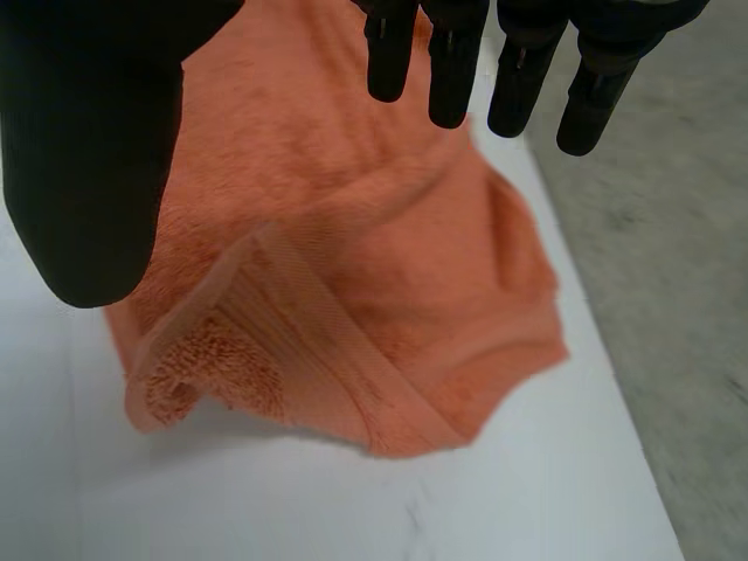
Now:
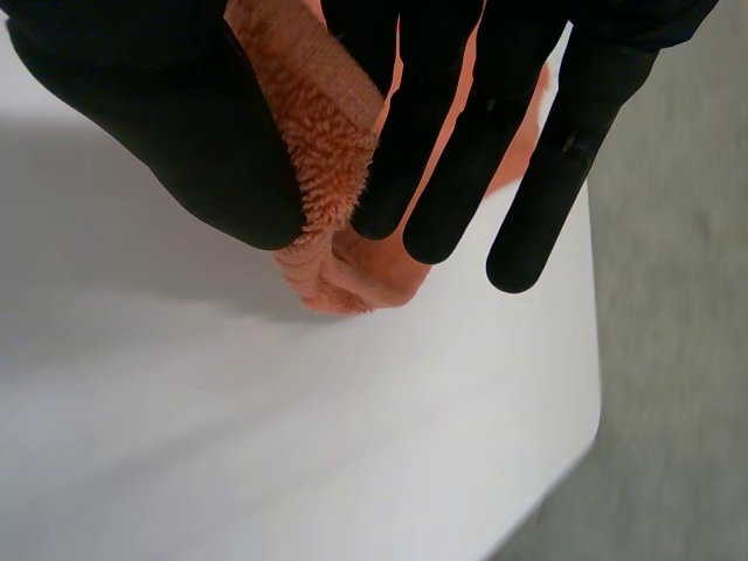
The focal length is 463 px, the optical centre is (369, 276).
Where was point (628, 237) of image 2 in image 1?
[665, 406]
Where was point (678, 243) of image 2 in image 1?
[718, 407]
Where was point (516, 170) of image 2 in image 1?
[541, 373]
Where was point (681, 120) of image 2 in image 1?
[678, 291]
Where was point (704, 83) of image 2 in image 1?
[686, 258]
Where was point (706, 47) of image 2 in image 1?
[676, 229]
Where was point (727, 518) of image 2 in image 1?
out of view
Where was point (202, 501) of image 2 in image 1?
out of view
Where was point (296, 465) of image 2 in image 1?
out of view
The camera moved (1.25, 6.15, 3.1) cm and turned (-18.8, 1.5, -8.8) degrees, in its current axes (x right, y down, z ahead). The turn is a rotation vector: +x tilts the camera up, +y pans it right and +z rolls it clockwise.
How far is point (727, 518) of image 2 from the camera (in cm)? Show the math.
In image 1: out of view, so can't triangulate
Depth by eye ≈ 47.1 cm
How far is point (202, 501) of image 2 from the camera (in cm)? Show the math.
In image 1: out of view, so can't triangulate
Depth by eye ≈ 18.4 cm
